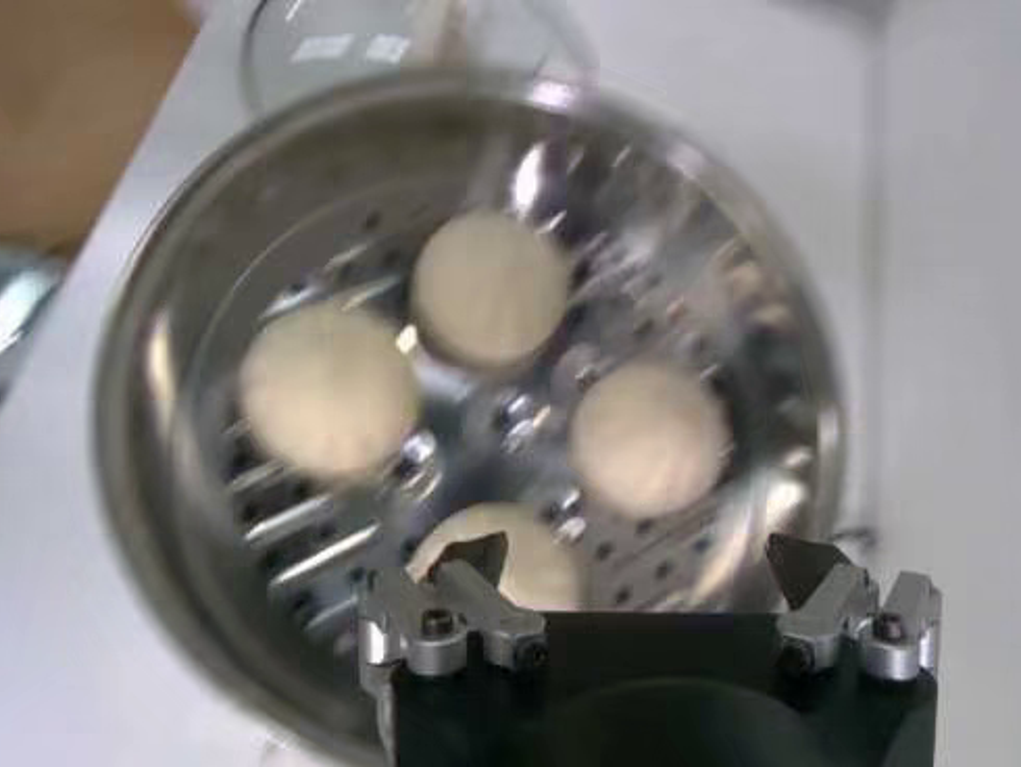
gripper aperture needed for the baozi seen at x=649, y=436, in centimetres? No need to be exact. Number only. 8
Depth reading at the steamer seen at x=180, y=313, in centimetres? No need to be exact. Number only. 28
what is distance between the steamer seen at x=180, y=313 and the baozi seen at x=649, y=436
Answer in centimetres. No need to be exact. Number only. 20
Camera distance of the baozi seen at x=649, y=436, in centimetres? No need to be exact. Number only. 31
